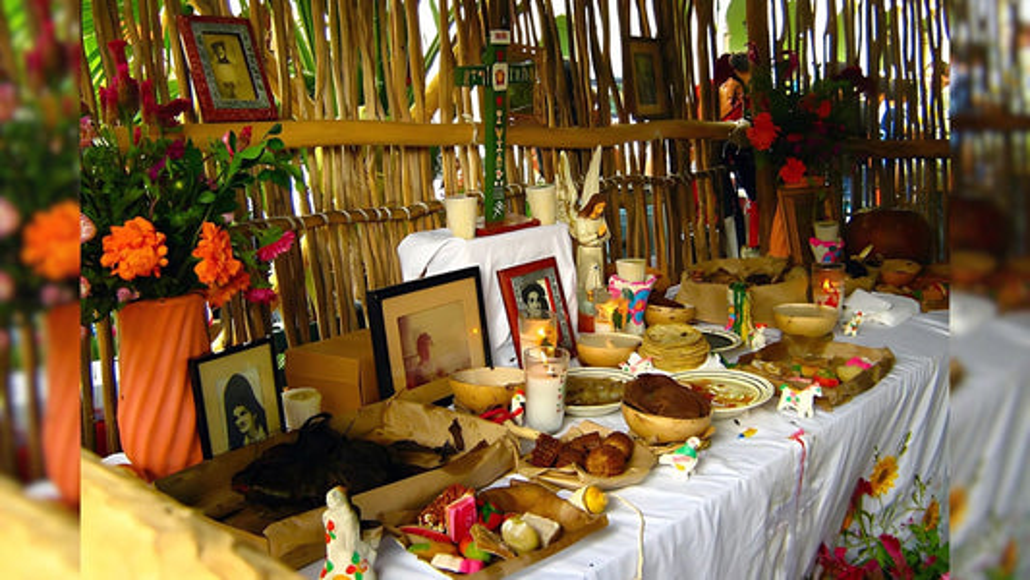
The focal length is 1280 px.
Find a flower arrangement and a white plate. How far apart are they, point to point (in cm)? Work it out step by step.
Flower arrangement: pixel (171, 203), depth: about 193.7 cm
White plate: pixel (731, 389), depth: about 230.9 cm
Difference in the image plane: about 96.3 cm
Depth difference = 230.9 - 193.7 = 37.2 cm
Straight-line distance = sqrt(difference in the image plane^2 + depth difference^2) = sqrt(96.3^2 + 37.2^2) = 103.2 cm
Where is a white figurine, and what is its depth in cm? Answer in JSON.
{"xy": [584, 219], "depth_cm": 270.1}
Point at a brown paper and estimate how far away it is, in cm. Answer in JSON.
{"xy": [375, 501], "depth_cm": 179.3}
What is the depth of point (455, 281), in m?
2.39
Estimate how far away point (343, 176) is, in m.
2.72
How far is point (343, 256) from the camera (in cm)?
274.1
